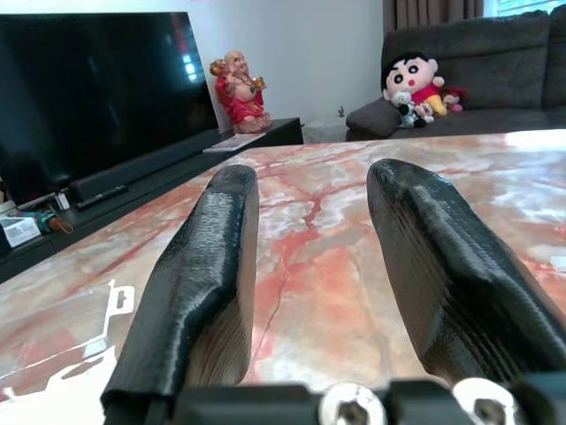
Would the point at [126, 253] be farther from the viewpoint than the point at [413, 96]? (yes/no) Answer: No
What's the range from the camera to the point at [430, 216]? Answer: 6.5 cm
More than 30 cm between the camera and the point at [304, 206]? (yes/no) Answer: Yes
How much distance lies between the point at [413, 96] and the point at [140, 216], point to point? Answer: 150.1 cm
